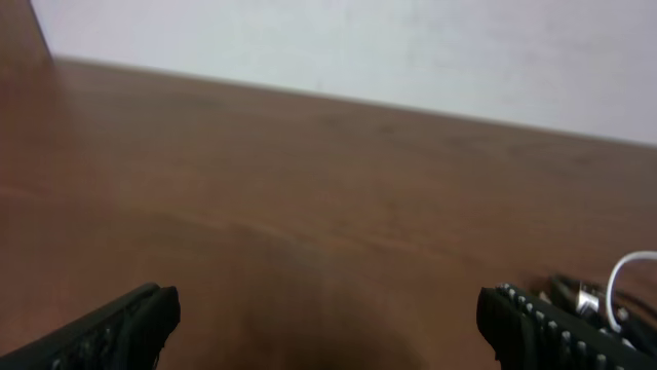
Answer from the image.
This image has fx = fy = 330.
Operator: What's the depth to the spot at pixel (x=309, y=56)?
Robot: approximately 22.2 inches
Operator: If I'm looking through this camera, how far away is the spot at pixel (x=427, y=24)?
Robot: approximately 20.6 inches
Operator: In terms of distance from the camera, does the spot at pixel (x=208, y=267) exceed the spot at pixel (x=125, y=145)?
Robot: nope
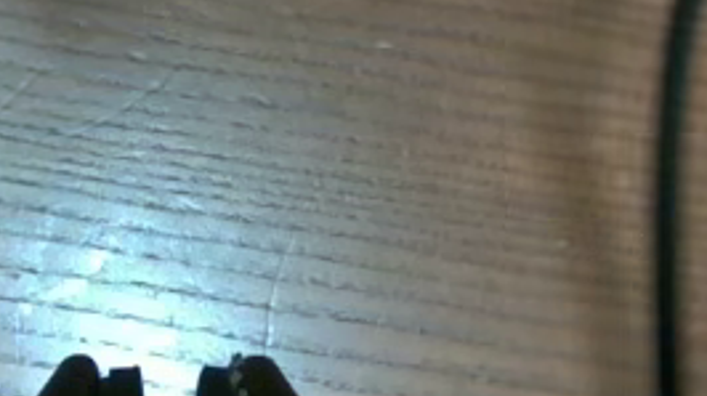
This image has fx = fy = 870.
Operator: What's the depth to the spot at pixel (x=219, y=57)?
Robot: approximately 6.1 inches
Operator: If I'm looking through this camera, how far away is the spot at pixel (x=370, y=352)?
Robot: approximately 7.5 inches
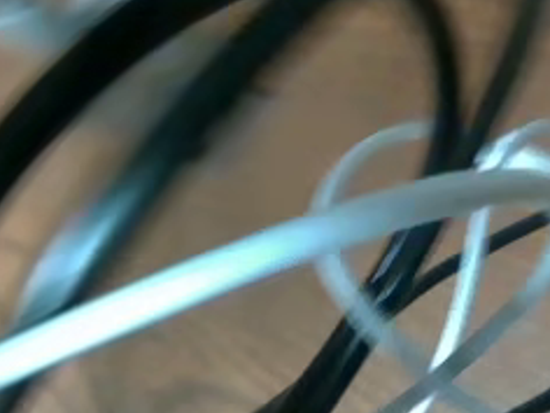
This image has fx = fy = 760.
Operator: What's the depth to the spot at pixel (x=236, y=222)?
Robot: approximately 15.6 inches
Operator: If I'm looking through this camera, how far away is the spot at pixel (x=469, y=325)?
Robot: approximately 11.0 inches
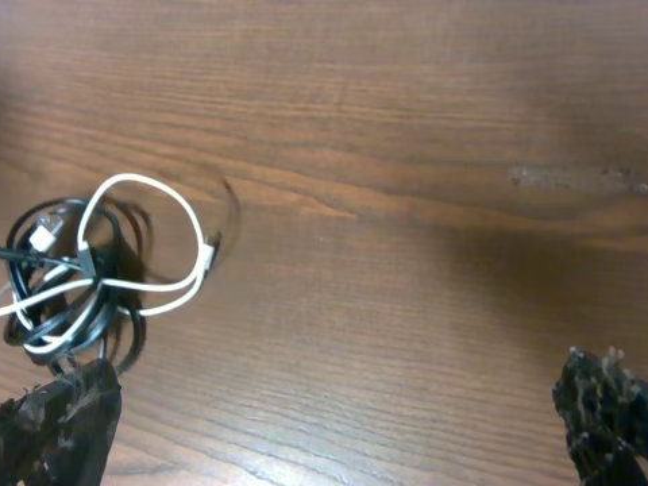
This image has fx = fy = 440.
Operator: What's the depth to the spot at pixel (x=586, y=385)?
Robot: approximately 3.2 inches
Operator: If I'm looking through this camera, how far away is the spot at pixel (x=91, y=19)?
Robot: approximately 17.1 inches
